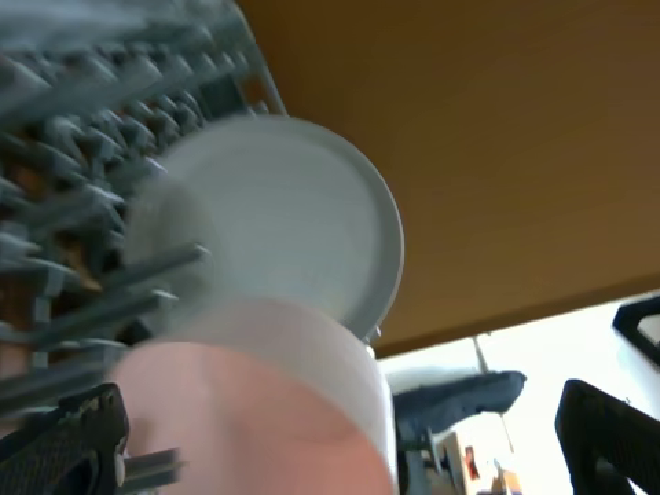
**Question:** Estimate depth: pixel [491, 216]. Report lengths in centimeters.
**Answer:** 69.8cm.

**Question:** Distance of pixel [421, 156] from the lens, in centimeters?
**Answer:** 70.3cm.

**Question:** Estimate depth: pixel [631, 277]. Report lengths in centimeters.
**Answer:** 67.0cm.

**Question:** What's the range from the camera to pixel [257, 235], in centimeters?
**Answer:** 30.4cm.

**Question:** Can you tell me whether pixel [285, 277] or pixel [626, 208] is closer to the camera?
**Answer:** Pixel [285, 277].

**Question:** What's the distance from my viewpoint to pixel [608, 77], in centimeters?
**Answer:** 61.6cm.

